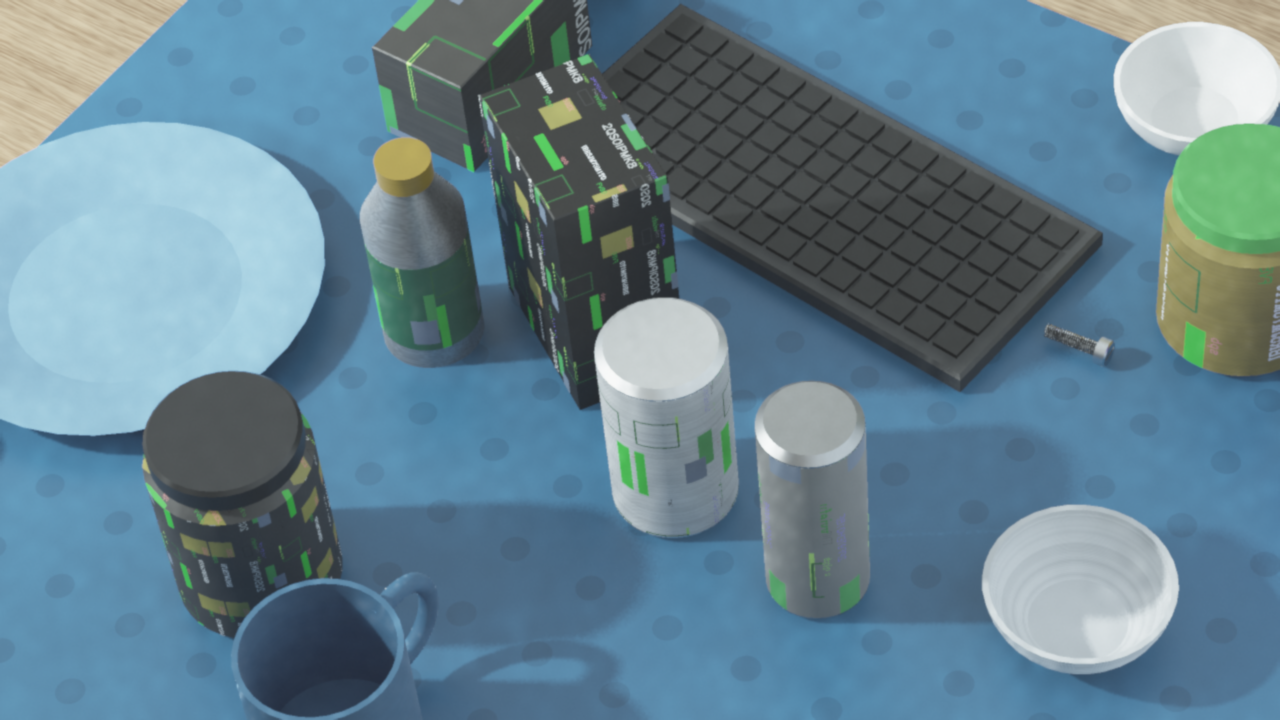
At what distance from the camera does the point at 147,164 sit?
1.90m

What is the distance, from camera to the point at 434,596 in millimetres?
1648

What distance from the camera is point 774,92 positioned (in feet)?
6.23

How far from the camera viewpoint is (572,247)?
1.68 m

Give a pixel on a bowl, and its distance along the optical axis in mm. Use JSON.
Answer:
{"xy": [1194, 83], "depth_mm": 1893}

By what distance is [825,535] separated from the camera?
1626 mm

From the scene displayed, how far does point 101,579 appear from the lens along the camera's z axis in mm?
1733

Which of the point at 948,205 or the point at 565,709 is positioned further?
the point at 948,205

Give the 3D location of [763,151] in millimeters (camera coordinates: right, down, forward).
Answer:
(69, -117, 1868)

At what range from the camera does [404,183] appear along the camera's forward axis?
1.71 metres

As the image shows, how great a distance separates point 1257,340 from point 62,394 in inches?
25.14

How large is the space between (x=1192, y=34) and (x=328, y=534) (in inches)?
22.87

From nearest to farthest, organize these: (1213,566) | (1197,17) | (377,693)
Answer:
(377,693) < (1213,566) < (1197,17)

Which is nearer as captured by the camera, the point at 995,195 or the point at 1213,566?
the point at 1213,566

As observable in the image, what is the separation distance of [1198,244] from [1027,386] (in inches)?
5.08

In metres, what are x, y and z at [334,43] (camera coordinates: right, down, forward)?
(-0.181, -0.187, 1.971)

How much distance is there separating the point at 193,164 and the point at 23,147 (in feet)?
3.22

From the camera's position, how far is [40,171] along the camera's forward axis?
189.9cm
